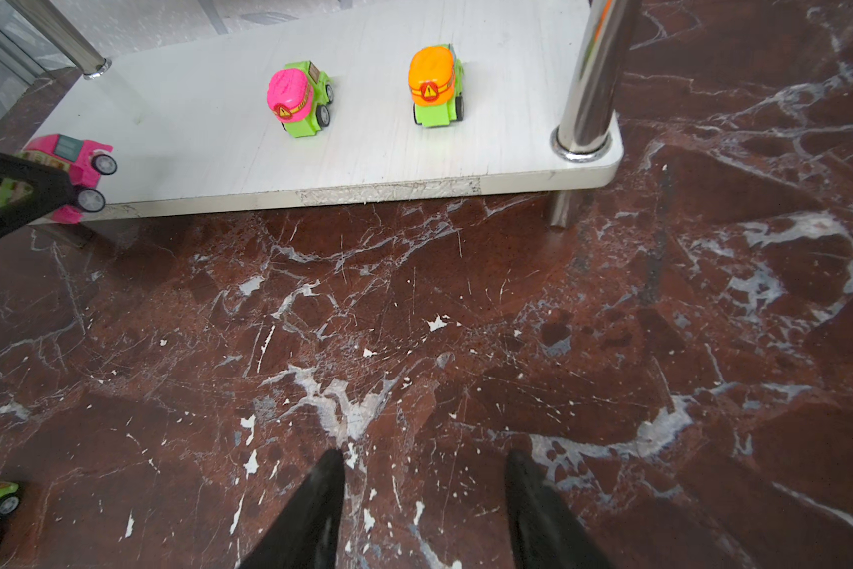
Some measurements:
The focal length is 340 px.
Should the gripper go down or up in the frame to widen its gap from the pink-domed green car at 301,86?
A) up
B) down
B
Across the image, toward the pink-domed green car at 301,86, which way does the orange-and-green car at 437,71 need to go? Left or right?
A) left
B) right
A
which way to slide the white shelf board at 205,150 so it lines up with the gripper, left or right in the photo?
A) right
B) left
A
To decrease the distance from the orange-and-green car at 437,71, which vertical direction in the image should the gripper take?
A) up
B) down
A
